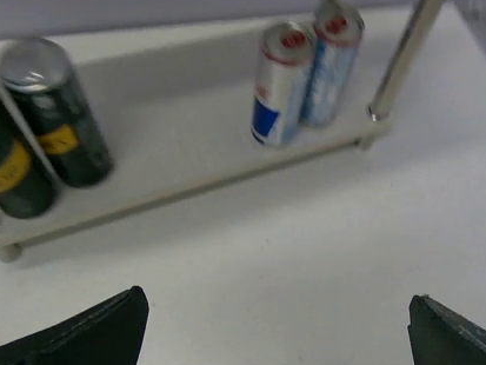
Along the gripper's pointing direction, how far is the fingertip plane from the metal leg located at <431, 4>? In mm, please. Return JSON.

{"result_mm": 380}

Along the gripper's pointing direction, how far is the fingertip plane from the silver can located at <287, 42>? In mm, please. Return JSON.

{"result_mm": 338}

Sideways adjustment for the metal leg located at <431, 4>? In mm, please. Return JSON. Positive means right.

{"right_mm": 131}

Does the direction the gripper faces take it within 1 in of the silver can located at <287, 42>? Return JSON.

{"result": false}

